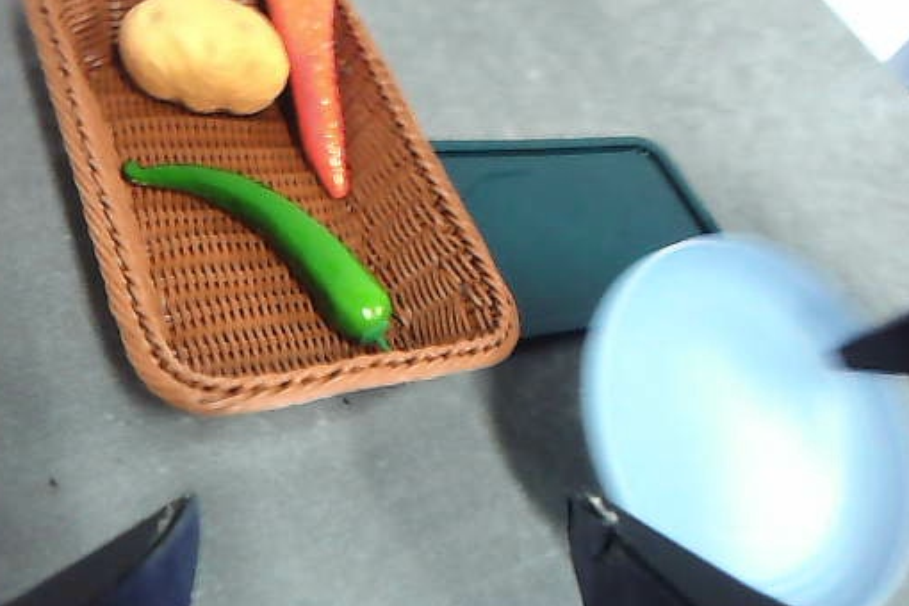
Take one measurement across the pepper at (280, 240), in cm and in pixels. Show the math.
True size ≈ 14.0 cm
Edge pixels: (174, 164), (391, 320)
Size in pixels = √((391 − 174)² + (320 − 164)²) = 267 px
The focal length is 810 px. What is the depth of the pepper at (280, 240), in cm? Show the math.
Distance from the camera = focal length × true size / size in pixels = 810 × 14.0 / 267 = 42.5 cm
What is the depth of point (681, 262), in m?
0.426
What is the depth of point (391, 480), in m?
0.402
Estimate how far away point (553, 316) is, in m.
0.502
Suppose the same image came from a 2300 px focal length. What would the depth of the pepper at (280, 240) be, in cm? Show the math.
Distance from the camera = focal length × true size / size in pixels = 2300 × 14.0 / 267 = 120.6 cm
